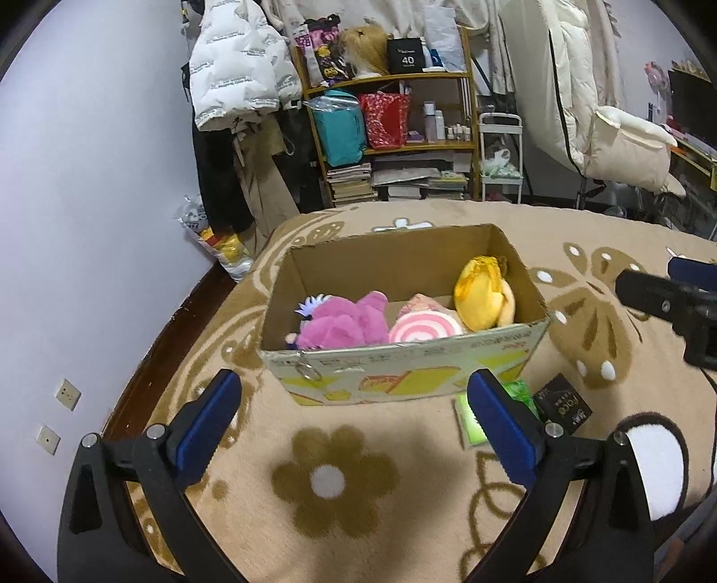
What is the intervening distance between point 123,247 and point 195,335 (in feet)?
1.75

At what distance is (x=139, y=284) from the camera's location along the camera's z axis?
2.813 feet

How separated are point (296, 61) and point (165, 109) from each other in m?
0.62

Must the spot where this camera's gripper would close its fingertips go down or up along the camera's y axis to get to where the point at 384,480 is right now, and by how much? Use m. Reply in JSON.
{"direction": "down", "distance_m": 0.136}

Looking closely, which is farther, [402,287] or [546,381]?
[402,287]

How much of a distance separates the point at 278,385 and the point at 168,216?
1.06 meters

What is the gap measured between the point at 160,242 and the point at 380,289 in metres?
1.06

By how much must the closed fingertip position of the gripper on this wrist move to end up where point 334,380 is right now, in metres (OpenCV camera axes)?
(-0.017, 0.041, 0.101)

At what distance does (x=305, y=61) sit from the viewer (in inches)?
31.80

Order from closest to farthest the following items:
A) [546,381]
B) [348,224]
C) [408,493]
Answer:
[408,493] < [546,381] < [348,224]

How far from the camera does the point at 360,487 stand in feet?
0.68

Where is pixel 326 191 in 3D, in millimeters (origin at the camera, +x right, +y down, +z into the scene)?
(-131, -464, 1208)

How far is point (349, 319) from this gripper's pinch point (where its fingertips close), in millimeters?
110

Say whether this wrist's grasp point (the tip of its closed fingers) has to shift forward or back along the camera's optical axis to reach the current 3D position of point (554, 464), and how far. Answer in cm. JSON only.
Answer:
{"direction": "back", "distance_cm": 8.3}

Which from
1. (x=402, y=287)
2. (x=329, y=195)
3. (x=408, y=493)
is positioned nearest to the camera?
(x=408, y=493)

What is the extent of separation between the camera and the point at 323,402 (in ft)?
0.89

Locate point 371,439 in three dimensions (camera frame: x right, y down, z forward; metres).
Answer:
(0.017, 0.144, 0.244)

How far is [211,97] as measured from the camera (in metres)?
0.61

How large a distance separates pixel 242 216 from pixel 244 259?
8.40 inches

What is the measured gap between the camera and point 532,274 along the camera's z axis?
362mm

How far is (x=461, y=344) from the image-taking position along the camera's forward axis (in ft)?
0.64

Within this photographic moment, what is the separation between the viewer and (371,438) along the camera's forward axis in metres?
0.24

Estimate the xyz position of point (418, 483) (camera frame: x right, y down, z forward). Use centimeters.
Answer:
(5.8, 17.2, 20.2)

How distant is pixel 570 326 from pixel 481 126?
0.96 m

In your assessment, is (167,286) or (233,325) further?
(167,286)

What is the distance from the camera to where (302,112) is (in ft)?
3.44

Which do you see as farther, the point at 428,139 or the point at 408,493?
the point at 428,139
